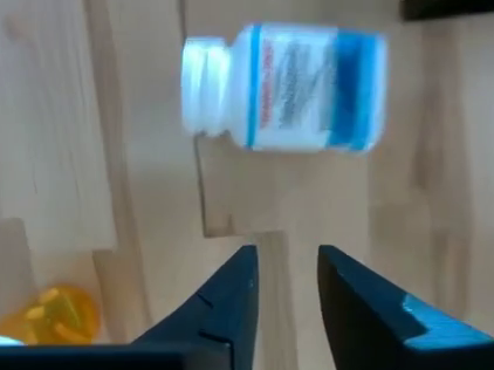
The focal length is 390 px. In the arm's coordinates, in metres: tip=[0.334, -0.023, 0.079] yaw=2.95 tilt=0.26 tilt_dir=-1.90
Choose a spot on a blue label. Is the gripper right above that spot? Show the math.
Blue label: pixel (286, 88)
Where the gripper would land: (278, 226)
Offset right in the image ≈ -0.001 m
Offset up in the image ≈ 0.057 m
Image right, in the arm's axes = (cos(yaw), sin(yaw)) = (cos(2.95), sin(2.95)) = (-0.982, 0.190)
Image up, in the arm's axes = (-sin(yaw), cos(yaw)) = (-0.190, -0.982)
Move = offset right × image right + offset up × image up = -0.001 × (-0.982, 0.190) + 0.057 × (-0.190, -0.982) = (-0.010, -0.056) m
Goal = tip + move = (0.334, -0.023) + (-0.010, -0.056) = (0.324, -0.079) m
Distance to move = √((-0.010)² + (-0.056)²) = 0.057 m
Lined up (within 0.02 m)? 0.057 ≥ 0.02, so no
